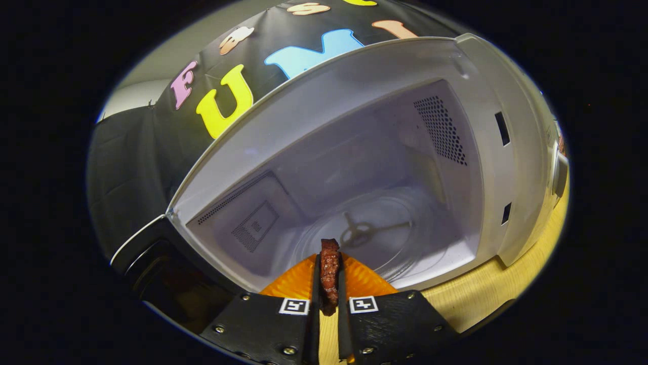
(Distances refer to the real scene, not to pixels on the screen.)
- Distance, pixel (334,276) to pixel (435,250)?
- 11 cm
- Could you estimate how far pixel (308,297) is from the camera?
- 7 cm
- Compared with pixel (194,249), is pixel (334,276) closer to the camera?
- Yes
